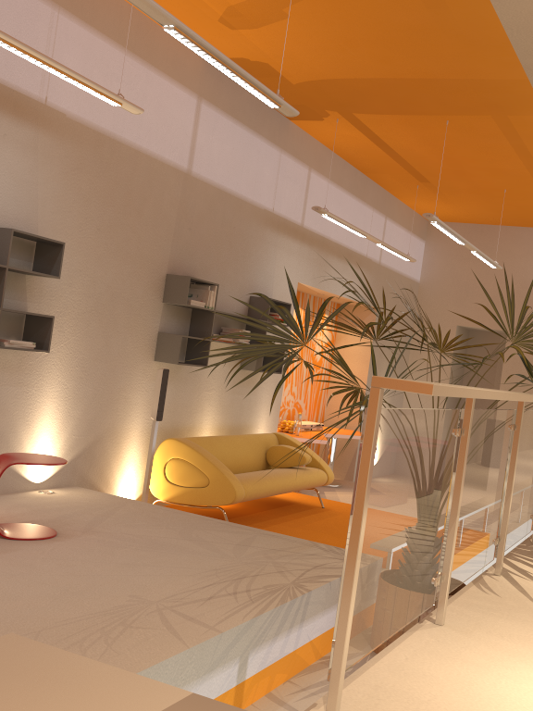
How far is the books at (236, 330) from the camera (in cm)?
829.2
